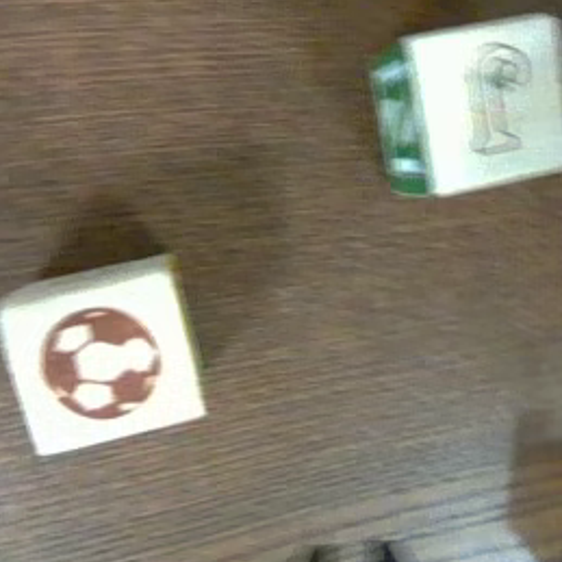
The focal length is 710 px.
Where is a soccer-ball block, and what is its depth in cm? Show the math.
Pixel: (92, 328)
Endpoints: (12, 377), (189, 332)
Span in the image = sqrt((189 - 12)^2 + (377 - 332)^2) = 183 px
True span: about 3.2 cm
Distance from the camera = focal length * true span / span in the image = 710 * 3.2 / 183 = 12.4 cm
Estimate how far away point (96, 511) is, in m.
0.165
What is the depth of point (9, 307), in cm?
12.5
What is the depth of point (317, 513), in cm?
17.7
